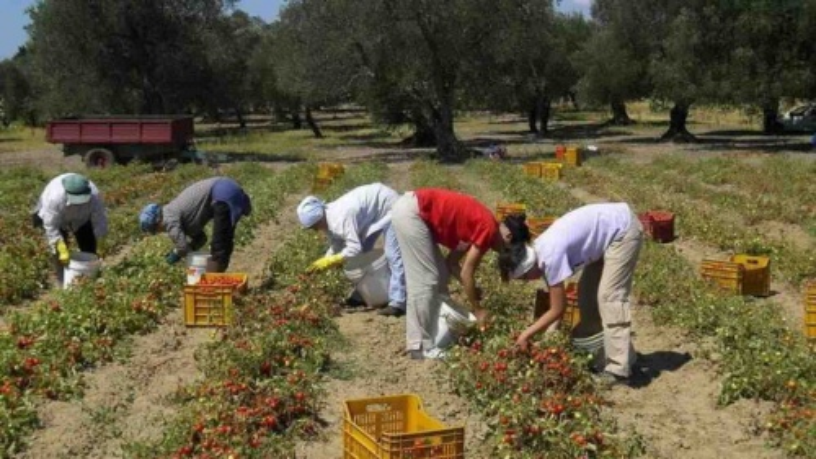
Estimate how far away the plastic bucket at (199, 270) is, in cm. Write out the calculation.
Endpoints: (200, 251), (191, 284)
Real span ≈ 35.2 cm
Span in the image = √((200 - 191)² + (284 - 251)²) = 34 px
Focal length ≈ 970 px
Depth = focal length · real span / span in the image = 970 · 35.2 / 34 = 1004.2 cm
